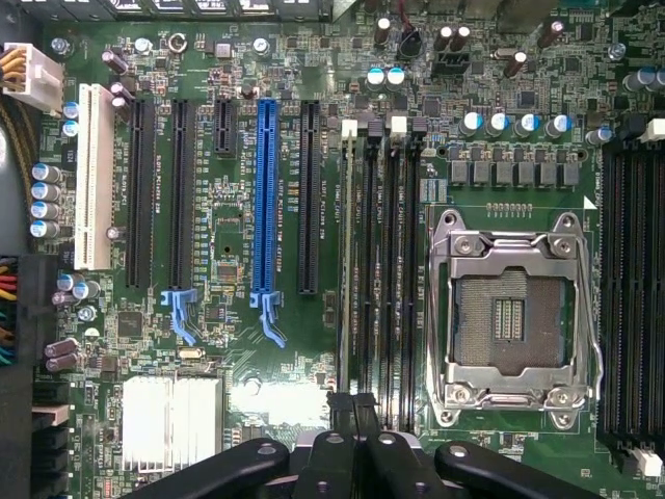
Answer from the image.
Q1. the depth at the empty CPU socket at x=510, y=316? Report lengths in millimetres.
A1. 192

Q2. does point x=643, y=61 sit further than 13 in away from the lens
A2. No

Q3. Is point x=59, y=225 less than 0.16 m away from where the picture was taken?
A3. No

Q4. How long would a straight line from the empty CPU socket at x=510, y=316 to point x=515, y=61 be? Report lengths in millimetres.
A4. 117

